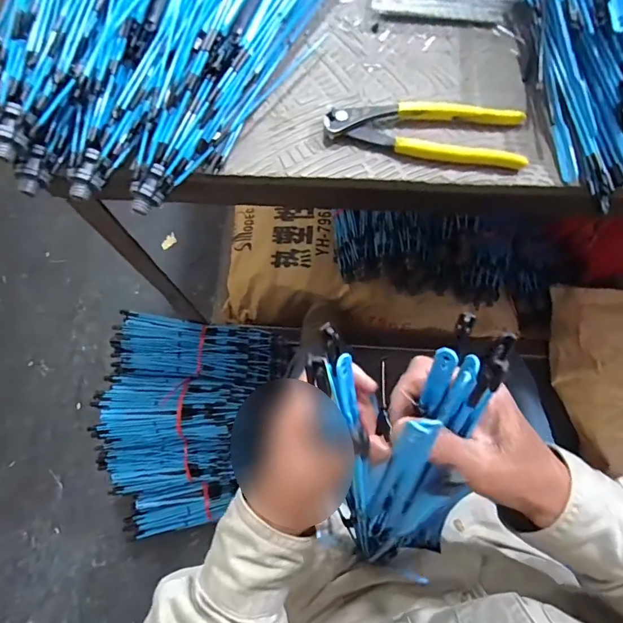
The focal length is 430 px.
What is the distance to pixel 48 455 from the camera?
101.7 centimetres

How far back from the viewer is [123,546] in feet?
3.250

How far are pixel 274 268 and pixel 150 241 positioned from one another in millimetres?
415

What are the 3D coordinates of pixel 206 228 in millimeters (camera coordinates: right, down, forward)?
(-291, -230, 1201)

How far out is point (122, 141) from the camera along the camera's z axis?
341mm

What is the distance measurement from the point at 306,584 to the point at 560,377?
2.381ft

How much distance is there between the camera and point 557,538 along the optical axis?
25.0 cm

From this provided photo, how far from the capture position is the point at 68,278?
3.679ft

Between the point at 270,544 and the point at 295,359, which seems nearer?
the point at 270,544

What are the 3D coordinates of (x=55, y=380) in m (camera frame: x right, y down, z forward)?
(-0.630, 0.170, 1.060)

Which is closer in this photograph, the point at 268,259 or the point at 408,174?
the point at 408,174

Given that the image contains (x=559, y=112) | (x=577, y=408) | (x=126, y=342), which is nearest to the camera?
(x=559, y=112)

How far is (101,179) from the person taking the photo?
33.4cm

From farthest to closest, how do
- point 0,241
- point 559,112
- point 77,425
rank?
point 0,241
point 77,425
point 559,112

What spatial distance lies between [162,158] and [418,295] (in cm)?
70.4

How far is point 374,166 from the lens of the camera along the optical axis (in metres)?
0.359

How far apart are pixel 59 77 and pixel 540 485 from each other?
419 mm

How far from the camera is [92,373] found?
1055 millimetres

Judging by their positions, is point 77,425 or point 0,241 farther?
point 0,241

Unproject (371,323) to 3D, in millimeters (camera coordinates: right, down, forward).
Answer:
(131, 27, 949)

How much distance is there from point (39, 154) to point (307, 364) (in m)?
0.670

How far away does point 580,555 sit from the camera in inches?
10.01

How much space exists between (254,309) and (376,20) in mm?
634
